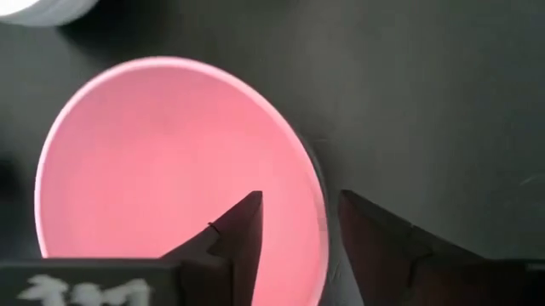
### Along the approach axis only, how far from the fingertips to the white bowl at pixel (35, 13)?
About 157 millimeters

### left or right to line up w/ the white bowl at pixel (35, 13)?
Left

